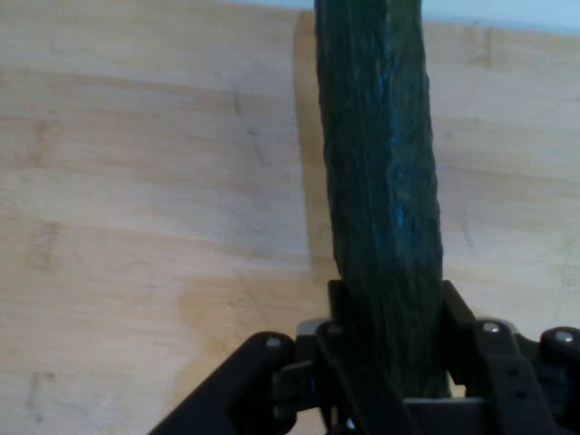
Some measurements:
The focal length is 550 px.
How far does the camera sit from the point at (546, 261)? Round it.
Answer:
10 inches
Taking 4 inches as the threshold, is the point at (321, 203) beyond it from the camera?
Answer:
yes
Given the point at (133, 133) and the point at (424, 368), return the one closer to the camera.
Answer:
the point at (424, 368)
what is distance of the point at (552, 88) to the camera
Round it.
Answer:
10 inches
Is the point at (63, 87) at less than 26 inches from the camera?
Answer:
yes
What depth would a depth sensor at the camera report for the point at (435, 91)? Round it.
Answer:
11 inches
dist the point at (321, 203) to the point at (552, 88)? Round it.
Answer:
5 inches
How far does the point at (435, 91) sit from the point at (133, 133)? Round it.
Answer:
6 inches
